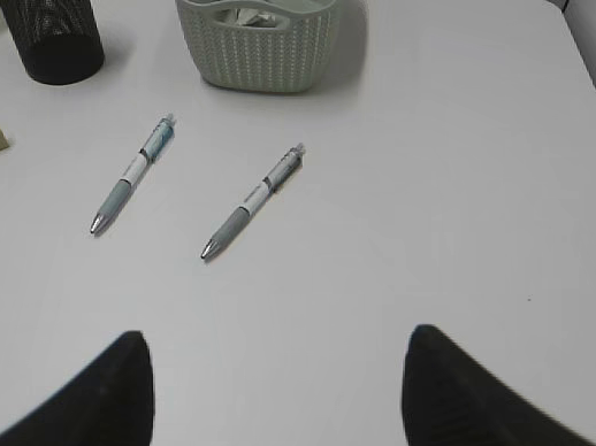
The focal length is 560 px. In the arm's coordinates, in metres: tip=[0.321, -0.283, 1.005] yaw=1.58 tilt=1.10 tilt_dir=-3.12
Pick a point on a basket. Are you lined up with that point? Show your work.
Basket: pixel (267, 53)
Spot straight below the gripper: below the picture
Error right in the picture ≈ -0.007 m
Error up in the picture ≈ 0.397 m
Picture right, in the arm's axes = (cos(yaw), sin(yaw)) = (cos(1.58), sin(1.58)) = (-0.009, 1.000)
Picture up, in the arm's axes = (-sin(yaw), cos(yaw)) = (-1.000, -0.009)
Move = error right × picture right + error up × picture up = -0.007 × (-0.009, 1.000) + 0.397 × (-1.000, -0.009) = (-0.397, -0.011) m
Target = tip + move = (0.321, -0.283) + (-0.397, -0.011) = (-0.076, -0.294) m
Length of the move = √((-0.397)² + (-0.011)²) = 0.397 m
Lined up (within 0.02 m)? 0.397 ≥ 0.02, so no
